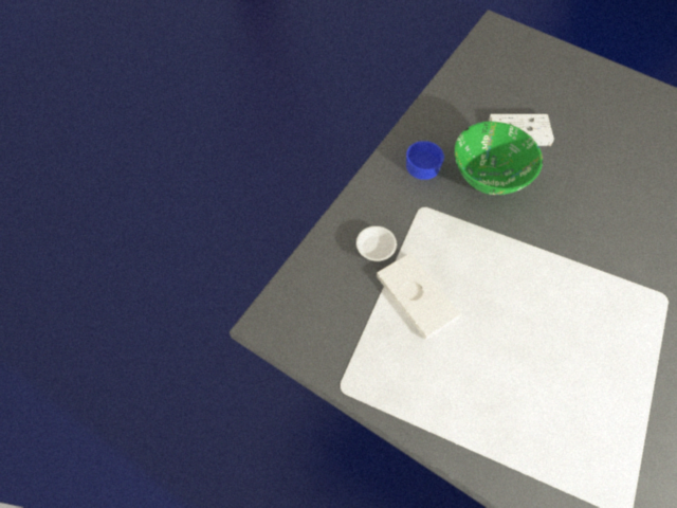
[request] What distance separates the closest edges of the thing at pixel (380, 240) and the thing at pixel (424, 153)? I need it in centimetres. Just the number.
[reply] 12.7
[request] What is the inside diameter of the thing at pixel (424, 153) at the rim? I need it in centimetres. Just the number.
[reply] 5.9
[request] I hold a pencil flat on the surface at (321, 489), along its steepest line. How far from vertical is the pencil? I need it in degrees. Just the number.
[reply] 90
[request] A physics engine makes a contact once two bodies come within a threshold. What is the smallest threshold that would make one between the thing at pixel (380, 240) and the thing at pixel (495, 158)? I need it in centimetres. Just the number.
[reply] 14.9
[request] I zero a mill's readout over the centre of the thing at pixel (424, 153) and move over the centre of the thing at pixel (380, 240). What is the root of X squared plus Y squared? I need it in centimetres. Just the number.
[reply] 19.0
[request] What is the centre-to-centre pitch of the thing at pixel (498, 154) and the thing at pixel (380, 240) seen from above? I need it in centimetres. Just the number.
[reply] 24.3
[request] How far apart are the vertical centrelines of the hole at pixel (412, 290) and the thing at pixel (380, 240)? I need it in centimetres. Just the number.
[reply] 9.6
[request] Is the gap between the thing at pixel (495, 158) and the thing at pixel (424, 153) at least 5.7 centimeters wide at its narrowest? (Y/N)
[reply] N
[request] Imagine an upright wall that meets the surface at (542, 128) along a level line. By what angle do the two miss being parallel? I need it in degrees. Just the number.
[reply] 90
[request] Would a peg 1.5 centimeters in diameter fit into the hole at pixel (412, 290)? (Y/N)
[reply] Y
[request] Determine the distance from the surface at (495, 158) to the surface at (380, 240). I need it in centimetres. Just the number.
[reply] 26.2
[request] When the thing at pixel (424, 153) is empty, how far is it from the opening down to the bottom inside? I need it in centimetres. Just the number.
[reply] 2.3
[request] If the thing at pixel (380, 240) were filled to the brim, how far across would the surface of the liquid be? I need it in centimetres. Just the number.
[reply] 5.8
